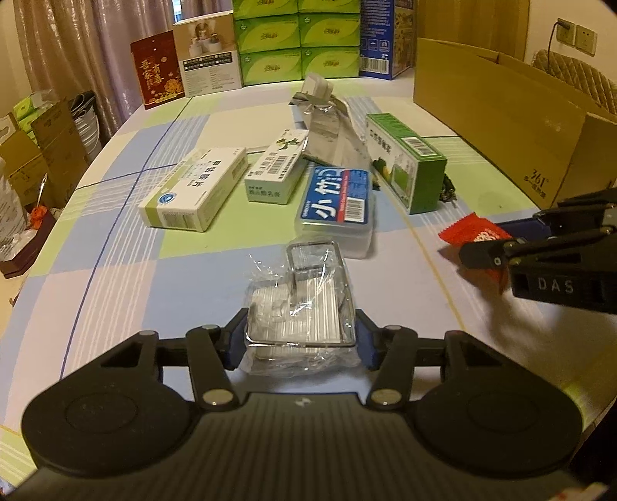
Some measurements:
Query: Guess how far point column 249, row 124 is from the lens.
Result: 41.2cm
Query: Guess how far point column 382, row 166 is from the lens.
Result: 27.5cm
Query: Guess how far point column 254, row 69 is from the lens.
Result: 52.5cm
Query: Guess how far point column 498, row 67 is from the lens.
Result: 21.7cm
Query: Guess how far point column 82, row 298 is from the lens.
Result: 20.2cm
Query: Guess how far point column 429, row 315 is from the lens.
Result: 17.9cm
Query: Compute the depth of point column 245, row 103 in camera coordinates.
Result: 48.3cm
